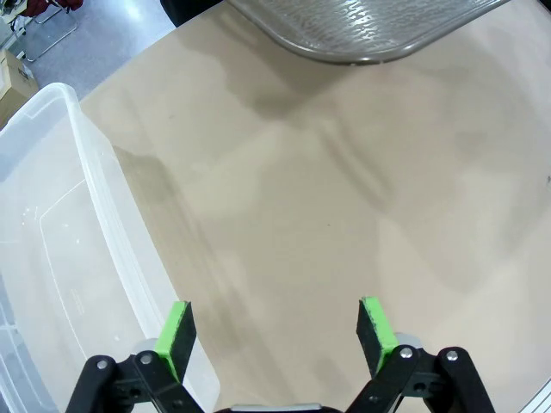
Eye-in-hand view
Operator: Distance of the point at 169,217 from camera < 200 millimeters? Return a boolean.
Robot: false
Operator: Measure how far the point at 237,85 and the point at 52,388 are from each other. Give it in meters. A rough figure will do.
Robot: approximately 0.42 meters
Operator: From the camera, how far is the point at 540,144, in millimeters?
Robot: approximately 248 millimeters
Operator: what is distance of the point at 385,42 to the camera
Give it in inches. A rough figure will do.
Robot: approximately 11 inches
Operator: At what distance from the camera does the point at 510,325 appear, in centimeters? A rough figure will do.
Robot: approximately 22 centimeters
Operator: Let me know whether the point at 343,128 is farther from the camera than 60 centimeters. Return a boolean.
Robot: false
